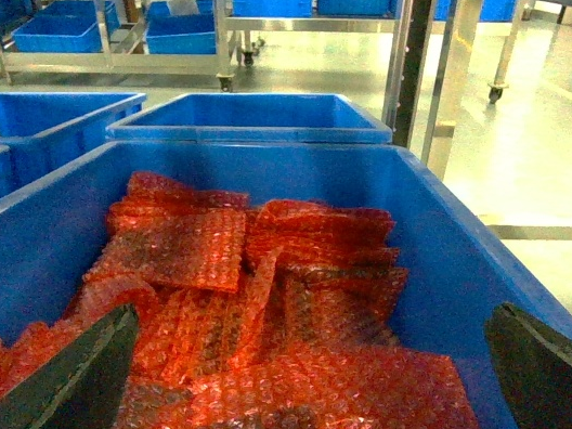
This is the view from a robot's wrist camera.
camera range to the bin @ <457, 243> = 11.9 inches
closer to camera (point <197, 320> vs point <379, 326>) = point <197, 320>
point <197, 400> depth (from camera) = 9.6 inches
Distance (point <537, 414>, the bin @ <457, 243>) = 8.9 inches
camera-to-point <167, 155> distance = 20.1 inches
